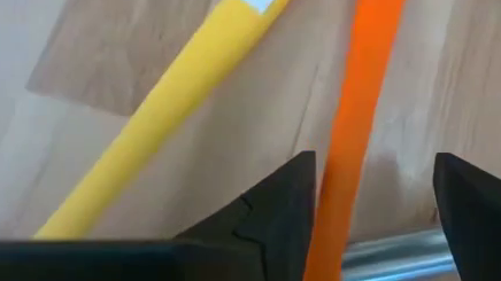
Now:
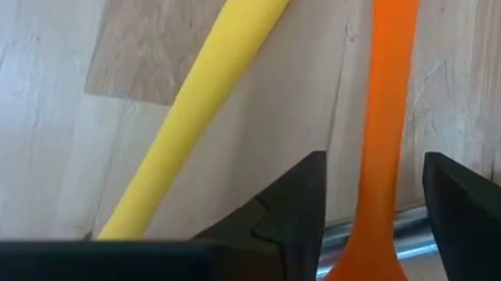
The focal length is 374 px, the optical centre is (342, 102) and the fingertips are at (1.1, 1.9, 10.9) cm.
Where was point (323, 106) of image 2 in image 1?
[285, 135]
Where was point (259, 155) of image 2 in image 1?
[213, 175]
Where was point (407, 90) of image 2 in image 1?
[371, 127]
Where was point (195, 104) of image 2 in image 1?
[160, 114]
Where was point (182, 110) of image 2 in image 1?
[145, 117]
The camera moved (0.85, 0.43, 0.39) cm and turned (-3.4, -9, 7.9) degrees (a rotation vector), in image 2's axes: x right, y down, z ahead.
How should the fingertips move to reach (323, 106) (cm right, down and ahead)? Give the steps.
In image 1: (285, 135)
Lens distortion: small
Corrected for the turn = (285, 135) rotated by (3.4, 9, -7.9) degrees = (348, 116)
Parallax in x = 348 − 323 = 25 px
Pixels from centre = 348 − 342 = 6 px
Depth = (focal length × move right − pixels from centre × move ahead) / parallax = (374 × 0.85 − 6 × 0.39) / 25 = (317.9 − 2.34) / 25 = 315.56 / 25 = 12.6 cm
Right of the camera = (x − centre x) × depth / focal length = (323 − 342) × 12.6 / 374 = -0.6 cm
Down from the camera = (y − centre y) × depth / focal length = (106 − 102) × 12.6 / 374 = 0.1 cm
Offset = (right, down, depth) − fingertips = (-0.6, 0.1, 12.6) − (1.1, 1.9, 10.9) = (-1.7, -1.8, 1.7) cm
Between the fingers? no
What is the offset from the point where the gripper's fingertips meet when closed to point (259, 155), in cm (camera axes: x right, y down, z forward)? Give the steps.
In image 1: (213, 175)
Lens distortion: small
Corrected for the turn = (213, 175) rotated by (3.4, 9, -7.9) degrees = (286, 162)
Parallax in x = 286 − 259 = 27 px
Pixels from centre = 286 − 342 = -56 px
Depth = (focal length × move right − pixels from centre × move ahead) / parallax = (374 × 0.85 − (-56) × 0.39) / 27 = (317.9 − (-21.84)) / 27 = 339.74 / 27 = 12.6 cm
Right of the camera = (x − centre x) × depth / focal length = (259 − 342) × 12.6 / 374 = -2.8 cm
Down from the camera = (y − centre y) × depth / focal length = (155 − 102) × 12.6 / 374 = 1.8 cm
Offset = (right, down, depth) − fingertips = (-2.8, 1.8, 12.6) − (1.1, 1.9, 10.9) = (-3.9, -0.1, 1.7) cm
Between the fingers? no
